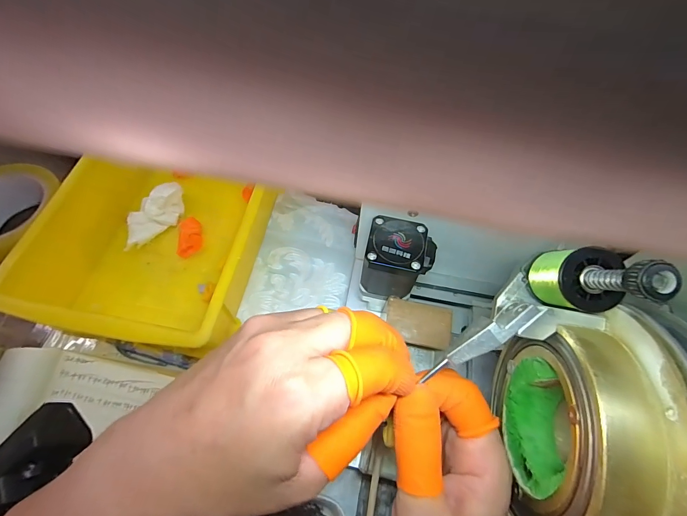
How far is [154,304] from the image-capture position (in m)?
0.329

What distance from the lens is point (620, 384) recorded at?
0.411ft

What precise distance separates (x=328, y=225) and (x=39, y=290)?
0.845ft

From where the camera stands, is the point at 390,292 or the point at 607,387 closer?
the point at 607,387

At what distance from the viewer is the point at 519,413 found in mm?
179

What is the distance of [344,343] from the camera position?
0.134 metres

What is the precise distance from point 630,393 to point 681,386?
0.014 meters

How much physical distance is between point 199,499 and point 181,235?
28.2cm

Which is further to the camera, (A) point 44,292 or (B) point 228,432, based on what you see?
(A) point 44,292

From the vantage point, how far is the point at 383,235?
0.250m

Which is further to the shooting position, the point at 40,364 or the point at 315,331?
the point at 40,364

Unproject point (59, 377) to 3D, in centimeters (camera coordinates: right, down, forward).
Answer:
(-23.5, 9.9, 28.7)

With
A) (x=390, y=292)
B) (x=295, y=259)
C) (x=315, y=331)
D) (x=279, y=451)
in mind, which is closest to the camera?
(x=279, y=451)

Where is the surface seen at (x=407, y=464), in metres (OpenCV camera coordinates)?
(0.028, 0.090, 0.150)

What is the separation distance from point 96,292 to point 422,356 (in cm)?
29.5

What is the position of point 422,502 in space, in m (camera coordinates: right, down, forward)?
(0.033, 0.102, 0.144)

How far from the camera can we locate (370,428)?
0.474ft

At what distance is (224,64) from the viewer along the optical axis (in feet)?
2.452

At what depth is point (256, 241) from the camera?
371 millimetres

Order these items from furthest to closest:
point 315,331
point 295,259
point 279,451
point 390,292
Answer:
point 295,259 → point 390,292 → point 315,331 → point 279,451

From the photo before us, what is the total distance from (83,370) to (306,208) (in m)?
0.255

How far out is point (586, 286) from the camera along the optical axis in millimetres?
145

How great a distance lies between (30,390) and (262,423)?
277 millimetres
